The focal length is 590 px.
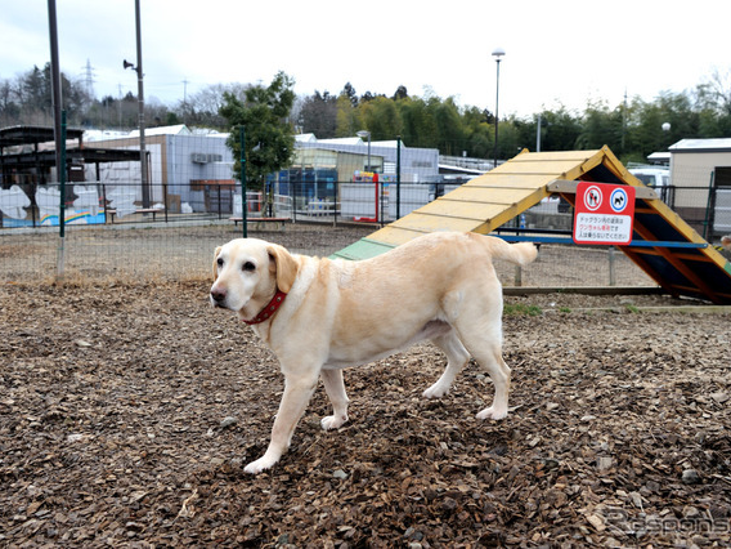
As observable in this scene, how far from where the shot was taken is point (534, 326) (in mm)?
6429

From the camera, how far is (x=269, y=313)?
3237 millimetres

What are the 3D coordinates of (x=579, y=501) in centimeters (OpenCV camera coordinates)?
(96, 102, 265)

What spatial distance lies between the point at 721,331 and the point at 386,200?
18.5 metres

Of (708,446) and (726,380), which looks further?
(726,380)

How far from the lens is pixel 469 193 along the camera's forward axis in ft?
25.2

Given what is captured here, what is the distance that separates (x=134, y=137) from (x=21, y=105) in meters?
28.8

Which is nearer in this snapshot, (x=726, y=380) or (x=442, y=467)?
(x=442, y=467)

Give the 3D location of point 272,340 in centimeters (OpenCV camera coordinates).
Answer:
(-52, 37, 328)

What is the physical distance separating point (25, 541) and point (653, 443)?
10.3ft

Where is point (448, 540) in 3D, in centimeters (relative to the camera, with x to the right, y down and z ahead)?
(34, 110, 244)

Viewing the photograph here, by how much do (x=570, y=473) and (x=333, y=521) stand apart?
1.19 meters

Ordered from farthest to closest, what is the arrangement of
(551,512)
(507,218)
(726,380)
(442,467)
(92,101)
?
(92,101), (507,218), (726,380), (442,467), (551,512)

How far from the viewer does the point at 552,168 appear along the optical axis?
7102mm

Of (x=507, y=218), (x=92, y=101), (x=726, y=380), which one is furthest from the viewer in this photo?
(x=92, y=101)

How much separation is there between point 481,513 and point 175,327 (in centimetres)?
450

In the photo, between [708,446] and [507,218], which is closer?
[708,446]

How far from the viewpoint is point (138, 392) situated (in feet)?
14.4

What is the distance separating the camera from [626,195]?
701 centimetres

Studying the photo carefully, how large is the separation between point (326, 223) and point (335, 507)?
2135 centimetres

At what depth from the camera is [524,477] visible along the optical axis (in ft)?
9.50

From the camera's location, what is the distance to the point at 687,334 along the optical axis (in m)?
6.16

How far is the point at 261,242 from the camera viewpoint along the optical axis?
3209 millimetres
